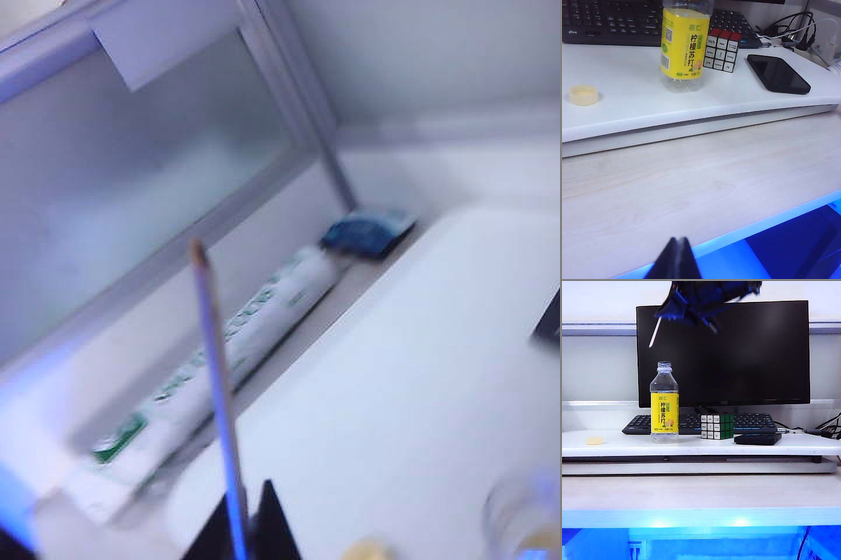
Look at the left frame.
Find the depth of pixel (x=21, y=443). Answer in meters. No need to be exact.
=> The camera is 0.62 m from pixel (x=21, y=443).
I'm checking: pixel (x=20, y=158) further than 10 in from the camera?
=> yes
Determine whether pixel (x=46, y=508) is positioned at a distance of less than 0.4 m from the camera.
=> no
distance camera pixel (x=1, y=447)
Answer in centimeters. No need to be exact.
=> Somewhere near 61 cm.
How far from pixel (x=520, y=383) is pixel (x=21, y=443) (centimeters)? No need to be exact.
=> My estimate is 54 cm.
